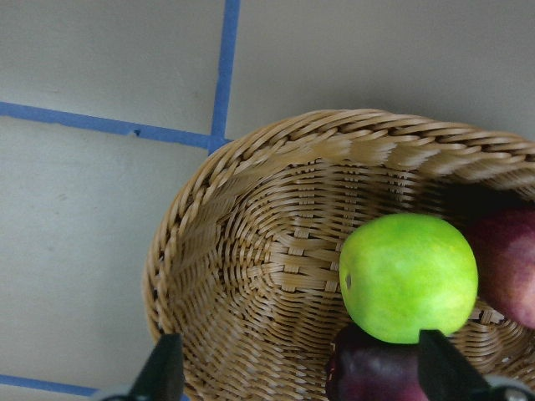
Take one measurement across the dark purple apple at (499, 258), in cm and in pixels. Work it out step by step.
Physical size: about 6.6 cm
Edges: (499, 210), (499, 312)
Apparent size = 312 - 210 = 102 px
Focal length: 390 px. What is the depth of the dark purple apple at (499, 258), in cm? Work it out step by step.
Depth = focal length * physical size / apparent size = 390 * 6.6 / 102 = 25.2 cm
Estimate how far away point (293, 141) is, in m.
0.211
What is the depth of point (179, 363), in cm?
14.1
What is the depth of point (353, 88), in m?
0.272
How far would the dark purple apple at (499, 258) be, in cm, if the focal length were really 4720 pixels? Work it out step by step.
Depth = focal length * physical size / apparent size = 4720 * 6.6 / 102 = 305.4 cm
